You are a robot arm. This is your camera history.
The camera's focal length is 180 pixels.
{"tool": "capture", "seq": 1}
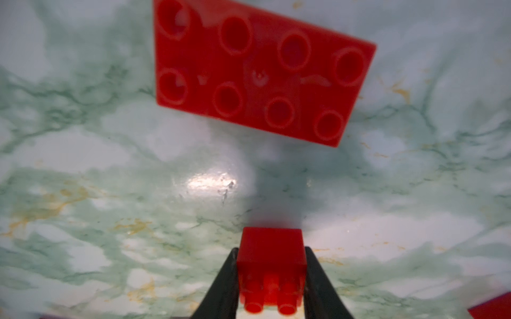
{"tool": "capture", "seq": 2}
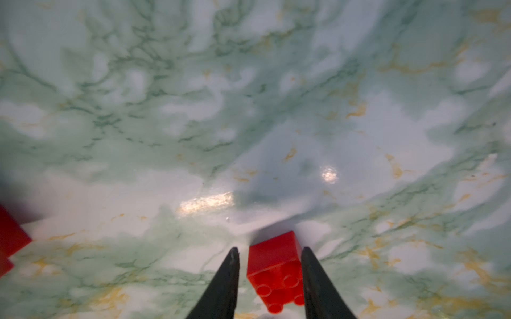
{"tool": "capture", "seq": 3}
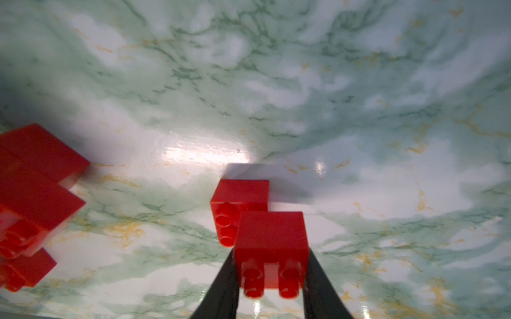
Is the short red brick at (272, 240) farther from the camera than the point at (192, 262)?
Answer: no
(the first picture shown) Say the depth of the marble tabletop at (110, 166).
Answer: 9.0 cm
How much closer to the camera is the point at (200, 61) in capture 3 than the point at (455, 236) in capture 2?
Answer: 3.7 cm
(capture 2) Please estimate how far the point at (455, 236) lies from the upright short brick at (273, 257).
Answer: 12.2 cm
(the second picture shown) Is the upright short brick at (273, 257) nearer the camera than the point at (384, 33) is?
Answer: no
